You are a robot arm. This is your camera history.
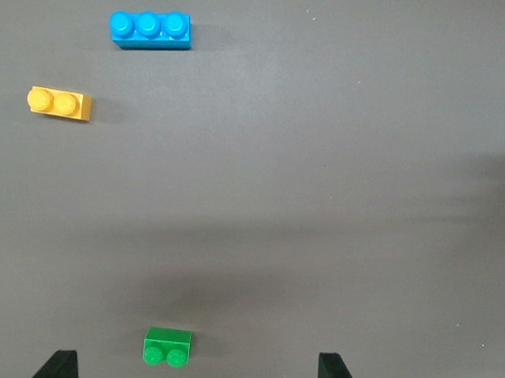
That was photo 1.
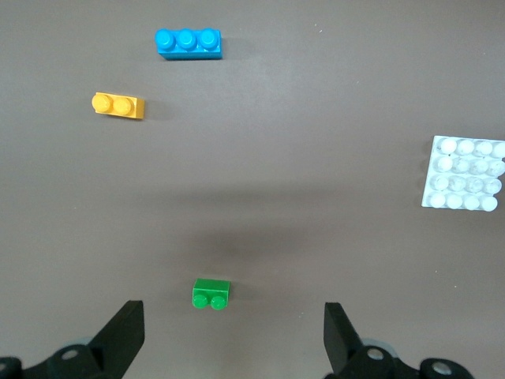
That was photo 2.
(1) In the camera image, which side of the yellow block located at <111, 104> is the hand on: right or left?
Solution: Right
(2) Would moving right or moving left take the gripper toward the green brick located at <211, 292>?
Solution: Left
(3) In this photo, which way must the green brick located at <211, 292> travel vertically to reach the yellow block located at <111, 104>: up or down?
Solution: Up
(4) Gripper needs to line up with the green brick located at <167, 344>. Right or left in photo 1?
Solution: Left
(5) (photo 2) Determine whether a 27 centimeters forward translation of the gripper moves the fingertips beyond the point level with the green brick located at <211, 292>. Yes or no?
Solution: No
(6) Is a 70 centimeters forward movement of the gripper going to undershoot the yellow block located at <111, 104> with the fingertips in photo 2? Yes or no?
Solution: No
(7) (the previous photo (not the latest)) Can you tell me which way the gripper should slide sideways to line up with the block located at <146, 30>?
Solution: Left
